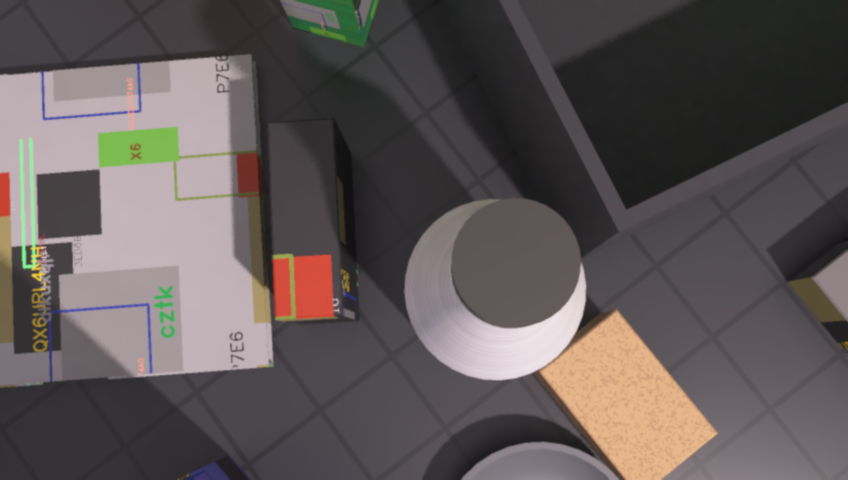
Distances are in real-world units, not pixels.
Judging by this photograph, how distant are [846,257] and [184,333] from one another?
0.303 metres

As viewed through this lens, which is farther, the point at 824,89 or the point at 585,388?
the point at 824,89

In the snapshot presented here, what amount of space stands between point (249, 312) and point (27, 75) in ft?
0.524

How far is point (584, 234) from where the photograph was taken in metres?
0.387

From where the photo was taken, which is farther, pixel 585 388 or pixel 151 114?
pixel 151 114

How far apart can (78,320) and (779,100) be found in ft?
1.152

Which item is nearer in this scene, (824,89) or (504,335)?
(504,335)

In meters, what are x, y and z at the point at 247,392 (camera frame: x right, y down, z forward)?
(-0.084, 0.073, 0.442)

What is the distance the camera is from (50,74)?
45.0 centimetres

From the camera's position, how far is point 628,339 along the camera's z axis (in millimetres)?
398

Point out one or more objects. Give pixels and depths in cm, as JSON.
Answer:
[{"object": "box", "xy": [312, 223], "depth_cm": 37.8}]

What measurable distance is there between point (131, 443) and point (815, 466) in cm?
32.1

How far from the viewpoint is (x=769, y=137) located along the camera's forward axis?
0.447 meters

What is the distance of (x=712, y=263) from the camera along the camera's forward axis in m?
0.444

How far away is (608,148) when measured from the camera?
44.9cm

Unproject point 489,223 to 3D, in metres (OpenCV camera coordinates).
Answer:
(0.015, -0.004, 0.216)

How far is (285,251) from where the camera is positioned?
377 mm

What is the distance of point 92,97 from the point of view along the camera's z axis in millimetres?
449
